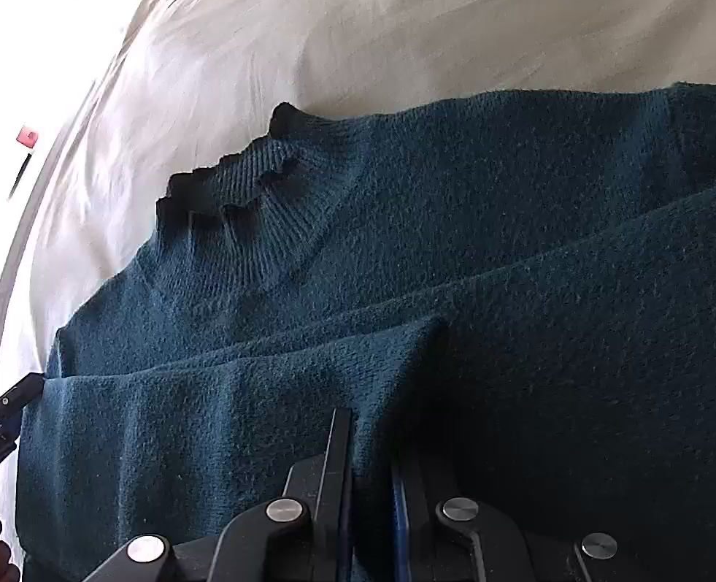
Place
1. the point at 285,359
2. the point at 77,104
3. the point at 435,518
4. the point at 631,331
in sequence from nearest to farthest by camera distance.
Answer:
1. the point at 435,518
2. the point at 631,331
3. the point at 285,359
4. the point at 77,104

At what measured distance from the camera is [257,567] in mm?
61

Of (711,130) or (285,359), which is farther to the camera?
(285,359)

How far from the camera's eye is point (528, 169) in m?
0.144

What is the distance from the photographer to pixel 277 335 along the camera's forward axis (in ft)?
0.591

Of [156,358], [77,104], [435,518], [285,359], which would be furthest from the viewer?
[77,104]

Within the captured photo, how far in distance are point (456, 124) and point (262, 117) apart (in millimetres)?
146

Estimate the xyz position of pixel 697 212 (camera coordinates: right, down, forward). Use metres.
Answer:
(0.093, -0.022, 0.098)

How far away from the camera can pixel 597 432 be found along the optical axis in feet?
0.331

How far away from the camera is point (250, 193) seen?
0.236 m

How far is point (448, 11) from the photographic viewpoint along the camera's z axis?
0.204 m

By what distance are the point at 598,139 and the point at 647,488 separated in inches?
4.36

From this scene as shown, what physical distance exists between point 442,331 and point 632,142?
89mm

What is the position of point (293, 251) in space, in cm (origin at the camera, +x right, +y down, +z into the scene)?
(-2.8, -1.7, 19.7)

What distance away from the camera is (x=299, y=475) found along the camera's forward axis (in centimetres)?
9.3

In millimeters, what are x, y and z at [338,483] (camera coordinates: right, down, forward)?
(-4, 40, 88)

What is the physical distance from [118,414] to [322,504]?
0.192m

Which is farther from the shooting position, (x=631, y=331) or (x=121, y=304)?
(x=121, y=304)

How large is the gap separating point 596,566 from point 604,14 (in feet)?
0.665

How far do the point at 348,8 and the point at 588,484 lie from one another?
29.9cm

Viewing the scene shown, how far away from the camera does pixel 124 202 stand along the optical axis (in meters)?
0.353

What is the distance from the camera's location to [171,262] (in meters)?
0.253

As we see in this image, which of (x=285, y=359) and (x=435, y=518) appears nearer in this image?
(x=435, y=518)
